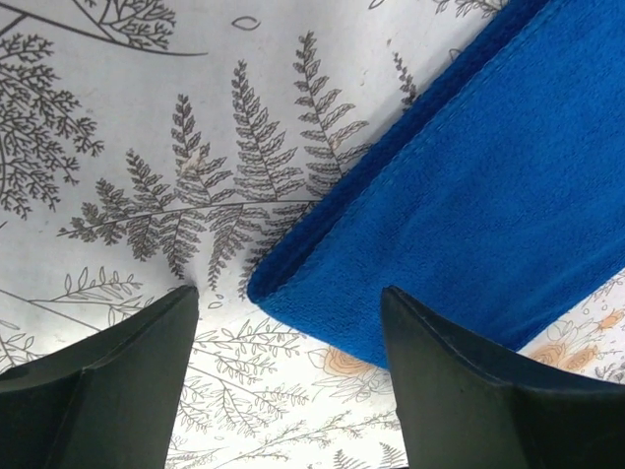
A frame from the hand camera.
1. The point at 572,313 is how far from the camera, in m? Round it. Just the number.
0.25
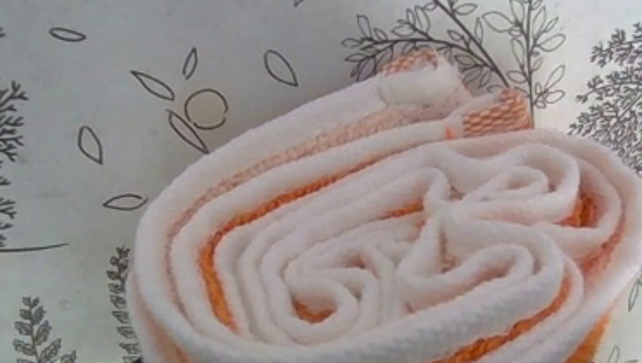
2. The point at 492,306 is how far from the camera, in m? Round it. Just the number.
0.09
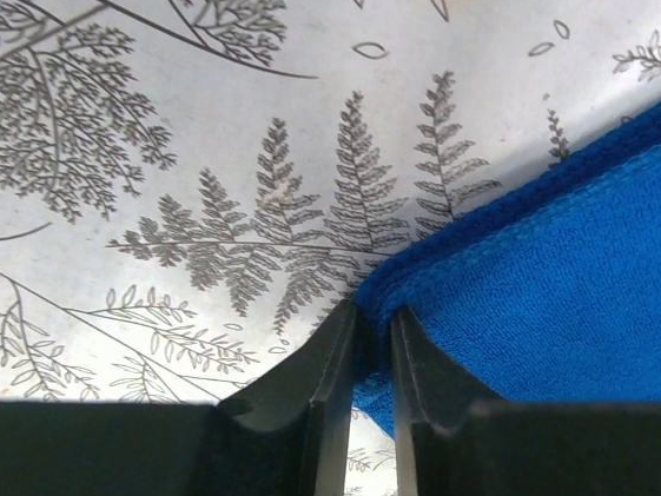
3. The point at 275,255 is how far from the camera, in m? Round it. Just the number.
0.14
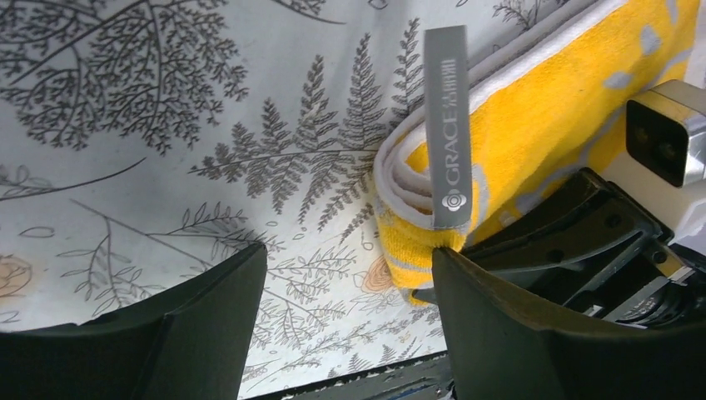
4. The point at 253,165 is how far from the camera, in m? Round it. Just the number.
0.12
